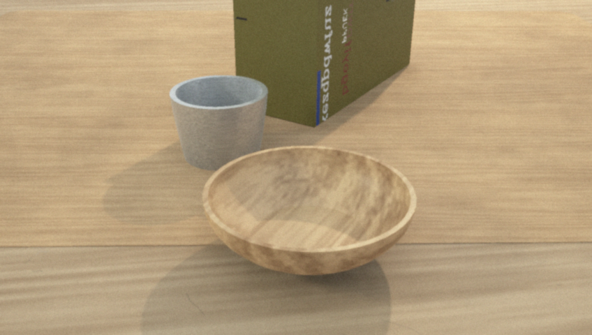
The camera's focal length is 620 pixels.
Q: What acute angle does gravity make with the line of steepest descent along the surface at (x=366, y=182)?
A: 34 degrees
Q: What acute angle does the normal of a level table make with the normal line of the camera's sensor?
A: 63 degrees
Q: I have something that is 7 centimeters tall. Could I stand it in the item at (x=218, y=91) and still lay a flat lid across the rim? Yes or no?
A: no
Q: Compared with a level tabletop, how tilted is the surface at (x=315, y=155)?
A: 78 degrees
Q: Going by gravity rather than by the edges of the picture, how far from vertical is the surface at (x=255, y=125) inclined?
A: 8 degrees
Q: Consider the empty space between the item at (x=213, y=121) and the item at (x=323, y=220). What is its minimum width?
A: 3 centimeters
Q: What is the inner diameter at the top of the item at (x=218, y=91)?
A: 5 centimeters
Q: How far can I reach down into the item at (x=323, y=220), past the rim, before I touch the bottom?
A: 2 centimeters
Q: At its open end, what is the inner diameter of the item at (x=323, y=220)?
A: 8 centimeters
